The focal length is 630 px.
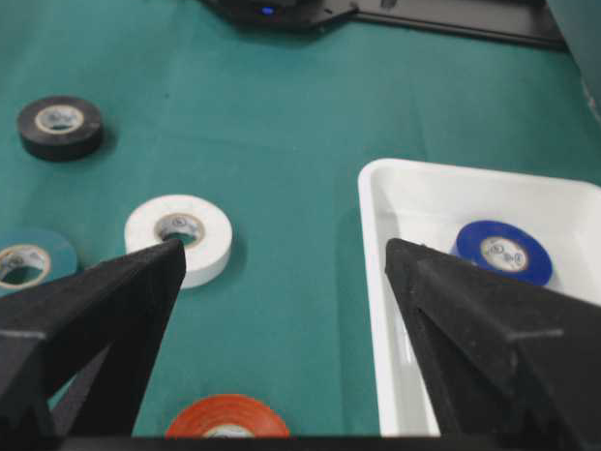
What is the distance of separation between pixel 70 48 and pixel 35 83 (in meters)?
0.064

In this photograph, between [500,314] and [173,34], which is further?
[173,34]

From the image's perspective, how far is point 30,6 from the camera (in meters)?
0.643

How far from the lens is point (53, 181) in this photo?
1.582 feet

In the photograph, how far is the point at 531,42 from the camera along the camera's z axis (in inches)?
29.84

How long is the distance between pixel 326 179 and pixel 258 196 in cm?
6.4

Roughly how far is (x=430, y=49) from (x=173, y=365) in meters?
0.488

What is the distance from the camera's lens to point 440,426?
0.123m

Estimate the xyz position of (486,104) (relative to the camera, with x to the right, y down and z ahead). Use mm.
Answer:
(193, -126, 657)

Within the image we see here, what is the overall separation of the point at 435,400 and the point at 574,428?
4.8 centimetres

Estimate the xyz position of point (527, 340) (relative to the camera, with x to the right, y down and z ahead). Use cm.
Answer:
(3.1, 1.6, 8.7)

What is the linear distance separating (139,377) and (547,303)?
0.078 meters

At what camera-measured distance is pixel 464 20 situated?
0.760 metres

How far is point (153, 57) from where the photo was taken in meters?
0.617

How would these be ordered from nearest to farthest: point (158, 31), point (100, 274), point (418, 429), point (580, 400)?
point (580, 400) → point (100, 274) → point (418, 429) → point (158, 31)

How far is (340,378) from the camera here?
0.402 metres

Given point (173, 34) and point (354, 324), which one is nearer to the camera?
point (354, 324)

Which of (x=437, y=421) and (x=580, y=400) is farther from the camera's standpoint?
(x=437, y=421)

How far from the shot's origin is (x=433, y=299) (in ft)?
0.403

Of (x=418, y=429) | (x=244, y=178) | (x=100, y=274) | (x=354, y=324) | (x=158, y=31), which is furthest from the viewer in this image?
(x=158, y=31)

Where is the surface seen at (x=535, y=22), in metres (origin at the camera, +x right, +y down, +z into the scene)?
(0.294, -0.253, 0.789)

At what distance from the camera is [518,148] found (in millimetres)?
611

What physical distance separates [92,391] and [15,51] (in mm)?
554
